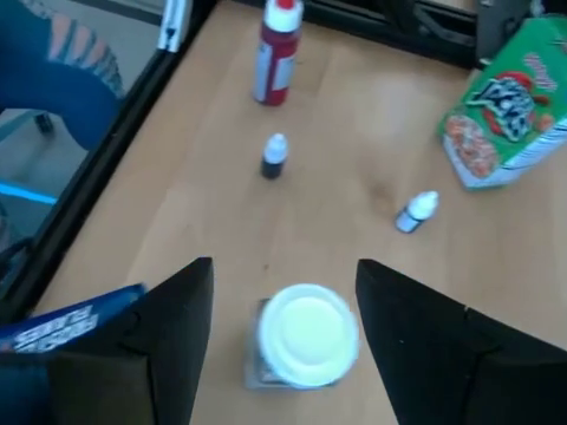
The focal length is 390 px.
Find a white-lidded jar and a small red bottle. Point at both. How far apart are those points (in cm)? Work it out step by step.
White-lidded jar: pixel (308, 334), depth ≈ 16.9 cm
Small red bottle: pixel (282, 18), depth ≈ 29.5 cm
Offset in the image plane ≈ 20.3 cm
Depth offset = 29.5 − 16.9 = 12.6 cm
Distance = √(offset in the image plane² + depth offset²) = √(20.3² + 12.6²) = 23.9 cm
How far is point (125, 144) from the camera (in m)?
0.343
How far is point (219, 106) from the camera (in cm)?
36.7
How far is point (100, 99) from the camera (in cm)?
82.1
